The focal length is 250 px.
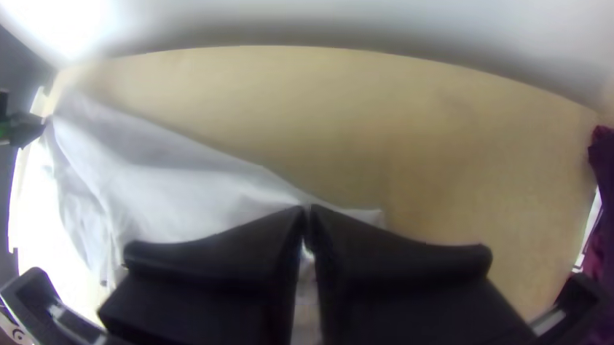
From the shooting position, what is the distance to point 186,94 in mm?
225

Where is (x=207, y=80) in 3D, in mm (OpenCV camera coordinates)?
(-100, -90, 223)

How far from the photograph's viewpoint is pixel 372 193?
167mm

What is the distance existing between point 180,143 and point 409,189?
0.196 m

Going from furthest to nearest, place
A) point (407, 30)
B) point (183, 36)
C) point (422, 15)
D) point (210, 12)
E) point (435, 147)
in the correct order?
point (183, 36) → point (210, 12) → point (407, 30) → point (422, 15) → point (435, 147)

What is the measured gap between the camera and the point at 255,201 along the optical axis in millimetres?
174

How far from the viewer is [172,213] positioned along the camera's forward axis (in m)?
0.181

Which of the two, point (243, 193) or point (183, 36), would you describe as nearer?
point (243, 193)

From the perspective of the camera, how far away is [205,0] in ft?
0.936

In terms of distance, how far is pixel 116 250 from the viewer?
0.584 ft

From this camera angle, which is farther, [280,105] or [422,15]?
[422,15]

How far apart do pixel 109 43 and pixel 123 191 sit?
559mm

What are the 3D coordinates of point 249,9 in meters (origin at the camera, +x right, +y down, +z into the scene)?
(-0.084, -0.230, 0.294)

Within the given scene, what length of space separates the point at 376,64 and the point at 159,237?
0.758ft

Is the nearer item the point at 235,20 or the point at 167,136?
the point at 167,136

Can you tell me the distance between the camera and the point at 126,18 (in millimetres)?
340

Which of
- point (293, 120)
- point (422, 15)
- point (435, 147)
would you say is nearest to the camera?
point (435, 147)

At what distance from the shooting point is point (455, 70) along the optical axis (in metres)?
0.172

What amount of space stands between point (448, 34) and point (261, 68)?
234 millimetres

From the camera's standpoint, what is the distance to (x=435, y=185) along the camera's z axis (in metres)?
0.158

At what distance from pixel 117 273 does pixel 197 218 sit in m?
0.119

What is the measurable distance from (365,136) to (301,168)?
5.2 centimetres

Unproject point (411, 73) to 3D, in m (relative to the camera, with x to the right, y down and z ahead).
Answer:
(0.086, -0.079, 0.180)
